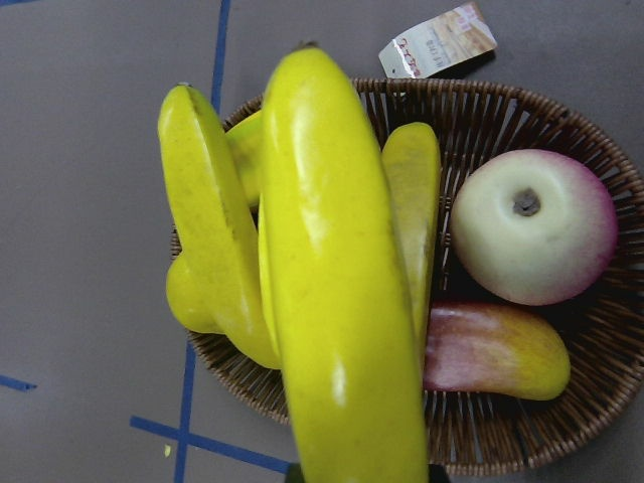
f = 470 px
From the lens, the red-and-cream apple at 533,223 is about 8.7 in away.
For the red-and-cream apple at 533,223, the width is 3.0 in.
